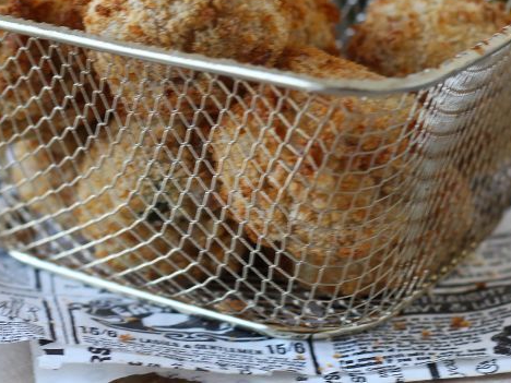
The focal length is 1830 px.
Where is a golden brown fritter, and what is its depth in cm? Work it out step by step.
Location: (335, 183)
Endpoints: (235, 105), (438, 260)
Span in the image = √((438 − 235)² + (260 − 105)²) = 255 px
True span ≈ 4.8 cm
Depth = focal length × true span ÷ span in the image = 1830 × 4.8 ÷ 255 = 34.4 cm
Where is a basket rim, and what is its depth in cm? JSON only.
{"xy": [222, 63], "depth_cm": 33.2}
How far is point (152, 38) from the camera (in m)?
0.346
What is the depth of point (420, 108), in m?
0.342
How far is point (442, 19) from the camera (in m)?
0.380
